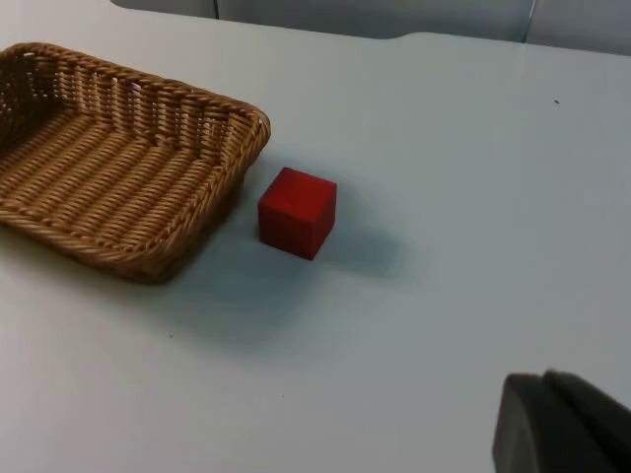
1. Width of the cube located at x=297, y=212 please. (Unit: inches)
around 3 in
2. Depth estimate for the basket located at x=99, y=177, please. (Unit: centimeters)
around 56 cm
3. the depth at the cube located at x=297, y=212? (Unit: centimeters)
around 48 cm
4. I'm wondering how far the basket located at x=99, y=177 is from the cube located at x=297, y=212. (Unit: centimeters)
around 21 cm
